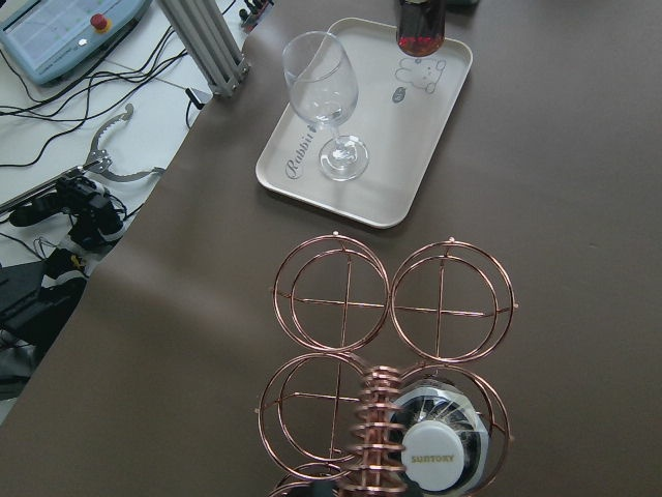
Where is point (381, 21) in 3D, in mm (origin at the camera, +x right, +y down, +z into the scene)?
(75, -348, 727)

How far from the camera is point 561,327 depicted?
534 mm

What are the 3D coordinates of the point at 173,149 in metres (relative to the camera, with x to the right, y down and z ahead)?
(-0.273, -0.176, 0.832)

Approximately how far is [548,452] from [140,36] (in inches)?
38.53

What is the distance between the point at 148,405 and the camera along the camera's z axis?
1.922ft

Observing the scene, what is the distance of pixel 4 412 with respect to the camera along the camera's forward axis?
0.721 meters

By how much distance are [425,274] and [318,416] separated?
8.19 inches

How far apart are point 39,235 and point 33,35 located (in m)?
0.442

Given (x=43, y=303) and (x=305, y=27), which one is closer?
(x=43, y=303)

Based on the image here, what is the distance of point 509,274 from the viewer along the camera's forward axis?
564 millimetres

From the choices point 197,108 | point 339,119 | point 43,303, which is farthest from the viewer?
point 197,108

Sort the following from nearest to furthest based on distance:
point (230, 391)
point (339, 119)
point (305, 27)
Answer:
point (339, 119), point (230, 391), point (305, 27)

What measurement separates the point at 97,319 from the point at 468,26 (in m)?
0.658

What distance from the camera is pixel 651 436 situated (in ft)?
1.587

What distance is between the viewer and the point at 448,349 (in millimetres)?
548

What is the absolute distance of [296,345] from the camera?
58.0cm

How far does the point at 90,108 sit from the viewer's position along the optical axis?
0.902 meters

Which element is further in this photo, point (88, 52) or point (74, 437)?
point (88, 52)

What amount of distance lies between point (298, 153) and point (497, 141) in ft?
0.868

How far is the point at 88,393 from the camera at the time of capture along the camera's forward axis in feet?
1.981

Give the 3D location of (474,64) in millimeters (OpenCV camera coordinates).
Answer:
(199, -260, 671)

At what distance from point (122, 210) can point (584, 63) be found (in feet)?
2.355

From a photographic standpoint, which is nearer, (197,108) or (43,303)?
(43,303)
